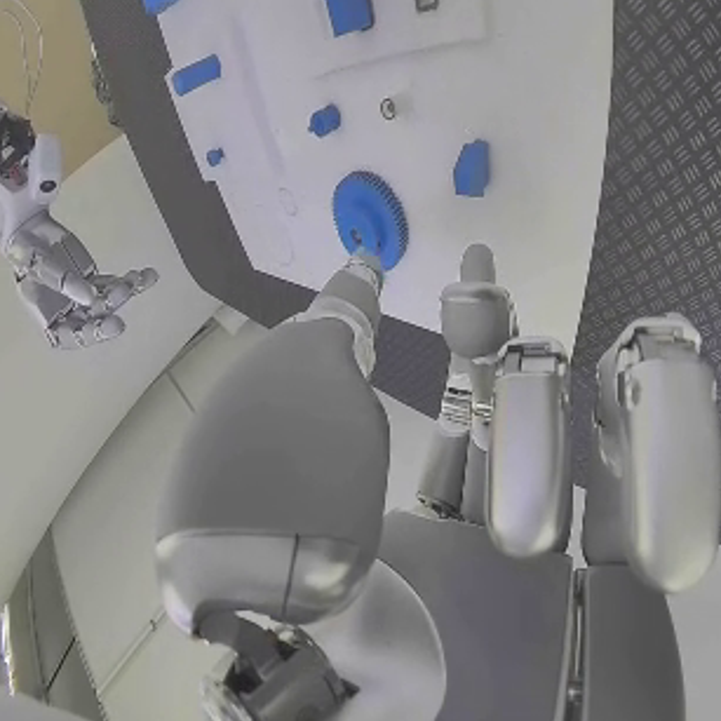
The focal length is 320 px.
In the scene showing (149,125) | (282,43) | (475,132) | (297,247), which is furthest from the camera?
(149,125)

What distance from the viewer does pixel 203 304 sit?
154.4 centimetres

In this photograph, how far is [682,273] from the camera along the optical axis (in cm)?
10.1

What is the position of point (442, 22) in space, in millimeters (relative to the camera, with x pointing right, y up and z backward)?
(32, 117, -103)

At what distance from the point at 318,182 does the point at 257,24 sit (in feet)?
0.351

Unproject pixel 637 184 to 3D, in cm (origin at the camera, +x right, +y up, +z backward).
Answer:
(12.2, 6.3, -9.8)

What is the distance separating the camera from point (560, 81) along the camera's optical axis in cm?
9.3

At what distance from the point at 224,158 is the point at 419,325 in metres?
0.231

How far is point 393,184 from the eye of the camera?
190 mm

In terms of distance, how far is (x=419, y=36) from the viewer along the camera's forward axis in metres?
0.113

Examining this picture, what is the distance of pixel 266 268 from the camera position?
404 mm

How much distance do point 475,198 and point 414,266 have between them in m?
0.074

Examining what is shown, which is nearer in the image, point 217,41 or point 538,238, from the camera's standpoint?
point 538,238

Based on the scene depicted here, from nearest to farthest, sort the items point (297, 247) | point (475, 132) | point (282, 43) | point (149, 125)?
1. point (475, 132)
2. point (282, 43)
3. point (297, 247)
4. point (149, 125)

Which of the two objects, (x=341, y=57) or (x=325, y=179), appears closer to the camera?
(x=341, y=57)

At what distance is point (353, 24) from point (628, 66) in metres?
0.121

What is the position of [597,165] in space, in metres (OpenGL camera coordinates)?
(0.102, 0.068, -0.103)

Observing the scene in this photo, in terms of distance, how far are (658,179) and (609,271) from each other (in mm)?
49

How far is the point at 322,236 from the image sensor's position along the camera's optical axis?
27.6cm

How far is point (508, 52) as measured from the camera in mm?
99

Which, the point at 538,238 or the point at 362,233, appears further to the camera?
the point at 362,233

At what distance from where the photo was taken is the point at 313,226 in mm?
276

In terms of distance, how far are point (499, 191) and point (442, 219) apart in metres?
0.043
